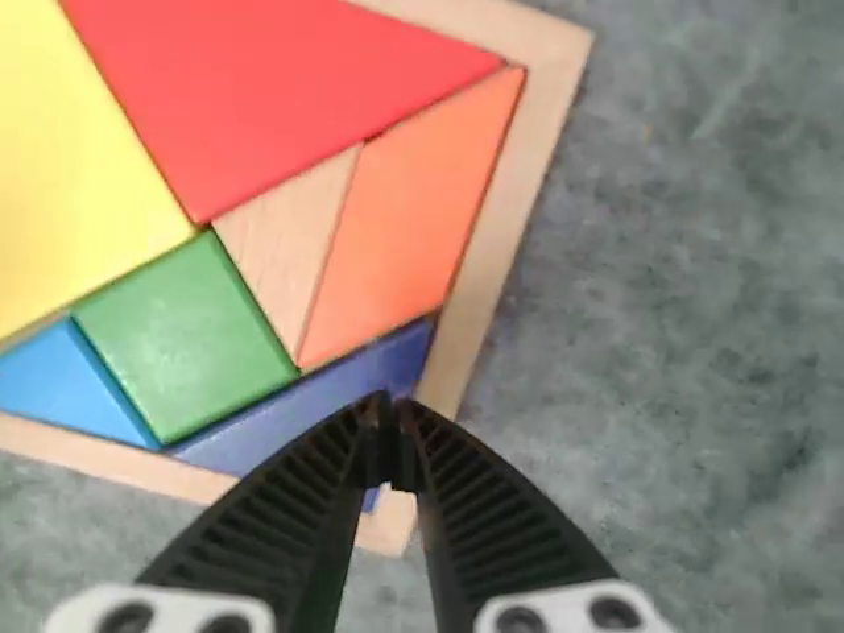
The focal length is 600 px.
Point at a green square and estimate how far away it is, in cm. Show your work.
Pixel: (180, 330)
Opposite edges: (141, 269), (228, 414)
Size in pixels = sqrt((228 - 141)^2 + (414 - 269)^2) = 169 px
Physical size ≈ 3.6 cm
Depth = focal length * physical size / size in pixels = 600 * 3.6 / 169 = 12.8 cm
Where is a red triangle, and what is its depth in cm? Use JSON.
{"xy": [239, 92], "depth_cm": 11.5}
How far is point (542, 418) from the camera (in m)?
0.142
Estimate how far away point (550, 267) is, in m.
0.133
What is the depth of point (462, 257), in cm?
12.3
